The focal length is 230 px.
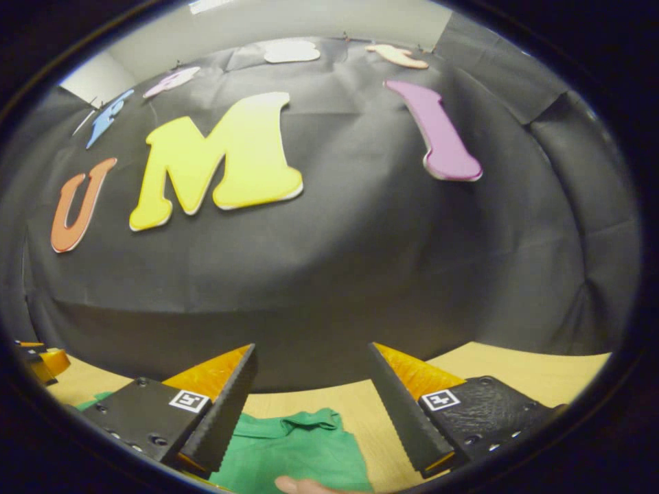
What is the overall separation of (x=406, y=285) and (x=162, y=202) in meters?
0.442

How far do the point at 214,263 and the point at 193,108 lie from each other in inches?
18.86

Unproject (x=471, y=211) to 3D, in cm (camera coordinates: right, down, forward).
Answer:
(25.8, -7.4, 33.2)

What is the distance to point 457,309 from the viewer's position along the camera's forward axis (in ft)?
1.058

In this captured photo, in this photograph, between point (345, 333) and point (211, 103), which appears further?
point (211, 103)

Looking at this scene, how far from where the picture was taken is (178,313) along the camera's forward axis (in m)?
0.262

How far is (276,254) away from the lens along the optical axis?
0.972ft

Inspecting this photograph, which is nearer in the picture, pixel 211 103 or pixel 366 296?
pixel 366 296

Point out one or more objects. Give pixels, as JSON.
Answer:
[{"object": "shirt", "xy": [296, 449]}]

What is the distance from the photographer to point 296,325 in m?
0.287

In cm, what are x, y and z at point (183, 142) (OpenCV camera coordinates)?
(-30.0, -25.7, 33.6)

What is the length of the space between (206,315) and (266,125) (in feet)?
1.298

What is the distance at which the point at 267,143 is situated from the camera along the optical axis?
342 mm

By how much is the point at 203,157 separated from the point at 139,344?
40.9cm

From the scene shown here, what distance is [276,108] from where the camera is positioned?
1.209ft

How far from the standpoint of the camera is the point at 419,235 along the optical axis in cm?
31.8

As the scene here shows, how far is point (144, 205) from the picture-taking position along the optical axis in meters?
0.295
